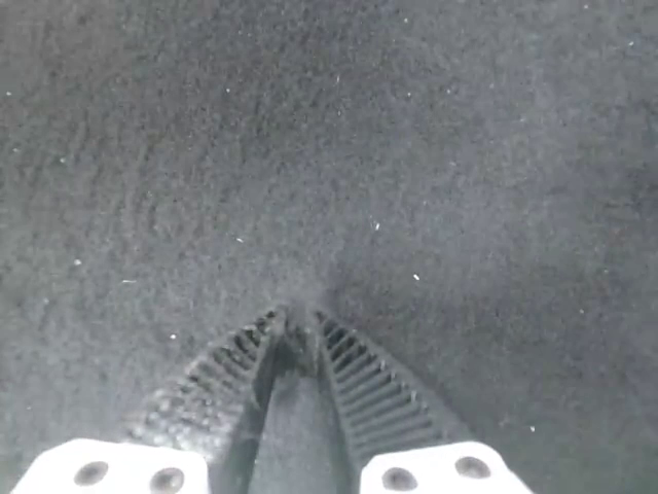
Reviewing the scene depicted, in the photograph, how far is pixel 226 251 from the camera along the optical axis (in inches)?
5.32

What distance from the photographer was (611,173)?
133mm

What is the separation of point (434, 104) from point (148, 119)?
0.083 m

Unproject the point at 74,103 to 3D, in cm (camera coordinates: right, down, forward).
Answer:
(-7.4, -4.0, 13.9)

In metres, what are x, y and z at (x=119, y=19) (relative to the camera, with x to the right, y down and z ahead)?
(-0.060, -0.065, 0.139)

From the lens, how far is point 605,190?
133 mm

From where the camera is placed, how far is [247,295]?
133 mm

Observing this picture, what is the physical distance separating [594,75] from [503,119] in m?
0.028

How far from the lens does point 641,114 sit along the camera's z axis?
13.2cm

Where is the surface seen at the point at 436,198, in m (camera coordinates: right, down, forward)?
(0.032, -0.012, 0.134)

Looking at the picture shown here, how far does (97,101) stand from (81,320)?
6.4 cm

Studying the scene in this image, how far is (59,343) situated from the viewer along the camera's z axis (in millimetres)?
133

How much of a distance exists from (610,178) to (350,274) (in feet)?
0.258

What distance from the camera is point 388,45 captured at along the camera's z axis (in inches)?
5.34

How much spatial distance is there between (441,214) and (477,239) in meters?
0.012

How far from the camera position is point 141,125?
138 mm

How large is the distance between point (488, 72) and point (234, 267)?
0.305 feet

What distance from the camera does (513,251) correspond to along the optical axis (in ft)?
0.429
